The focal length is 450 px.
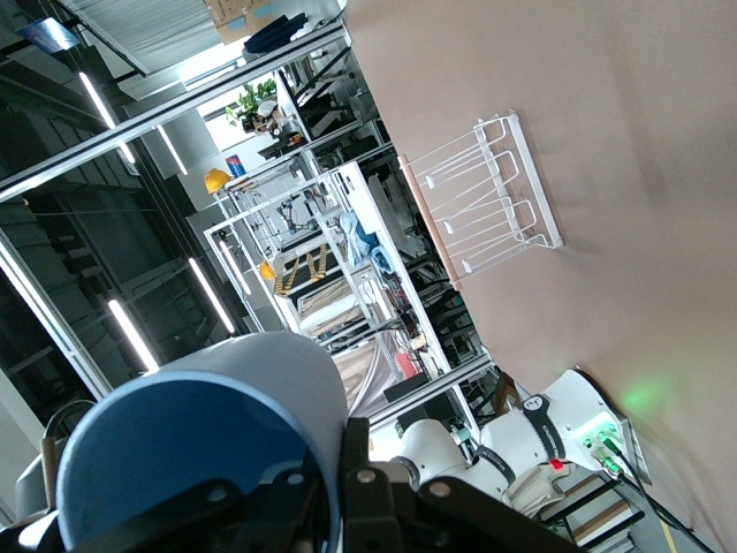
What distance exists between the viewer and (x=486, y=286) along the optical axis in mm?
1240

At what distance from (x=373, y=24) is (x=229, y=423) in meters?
1.134

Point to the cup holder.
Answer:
(489, 196)

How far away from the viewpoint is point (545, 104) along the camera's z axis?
1.992 ft

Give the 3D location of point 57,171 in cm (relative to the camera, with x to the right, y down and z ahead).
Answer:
(-88.5, -30.2, 124.2)

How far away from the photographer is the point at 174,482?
6.69 inches

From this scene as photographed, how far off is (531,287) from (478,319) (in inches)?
22.05

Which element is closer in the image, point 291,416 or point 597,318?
point 291,416

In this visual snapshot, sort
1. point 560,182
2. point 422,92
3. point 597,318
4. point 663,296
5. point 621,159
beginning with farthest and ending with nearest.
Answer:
point 422,92 > point 597,318 > point 560,182 > point 663,296 > point 621,159

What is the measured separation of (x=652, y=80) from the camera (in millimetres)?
428

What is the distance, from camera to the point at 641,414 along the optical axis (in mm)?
755

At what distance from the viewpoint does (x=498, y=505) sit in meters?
0.103

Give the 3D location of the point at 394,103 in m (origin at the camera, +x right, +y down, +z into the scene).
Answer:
(0.064, -0.487, 1.235)

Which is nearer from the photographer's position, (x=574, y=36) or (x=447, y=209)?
(x=574, y=36)

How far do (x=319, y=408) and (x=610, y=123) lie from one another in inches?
20.40

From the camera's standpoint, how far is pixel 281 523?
91 millimetres

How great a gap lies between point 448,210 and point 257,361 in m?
0.947

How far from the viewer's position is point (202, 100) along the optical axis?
125.9 cm
